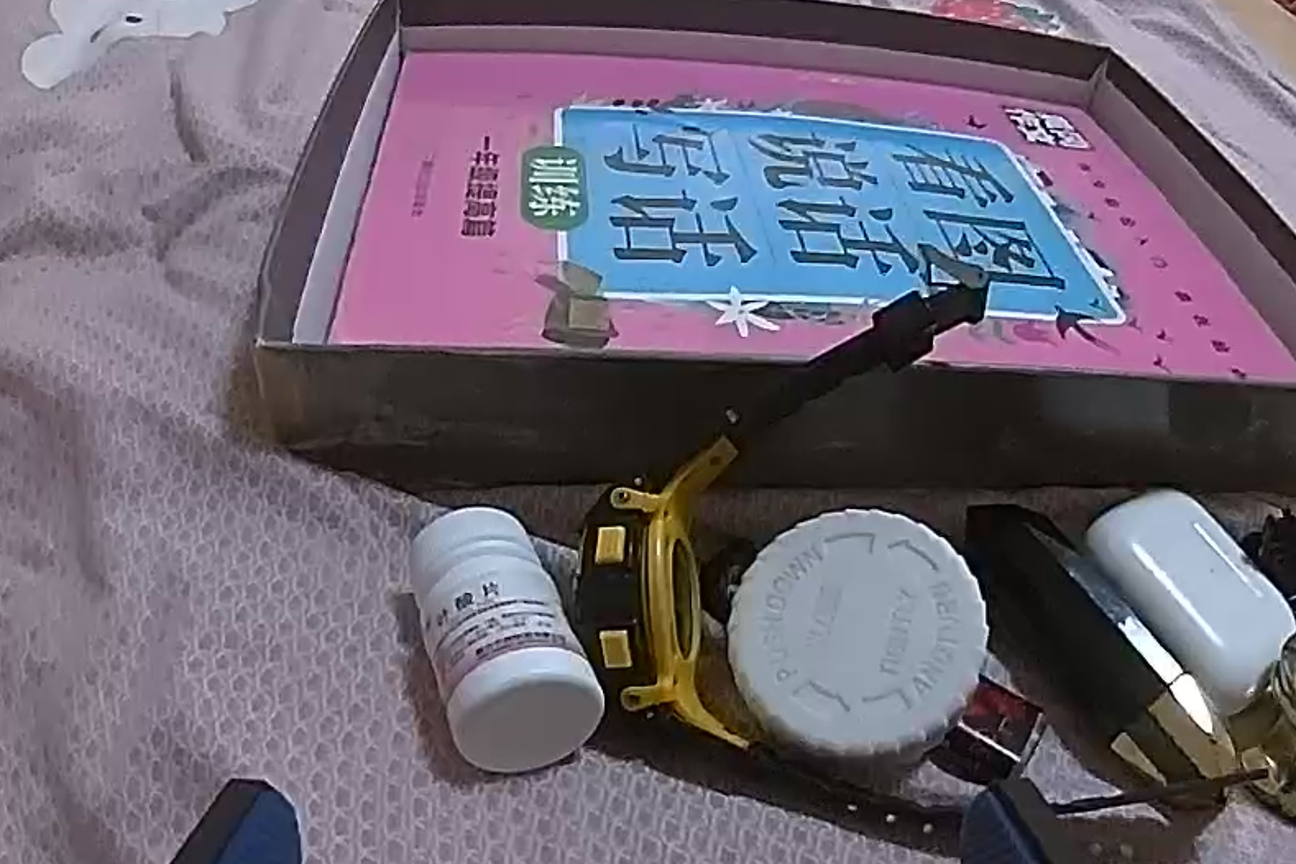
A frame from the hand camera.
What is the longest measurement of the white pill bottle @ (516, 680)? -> 52 millimetres
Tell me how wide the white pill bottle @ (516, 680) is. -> 25 millimetres
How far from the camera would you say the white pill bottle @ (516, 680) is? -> 166 millimetres
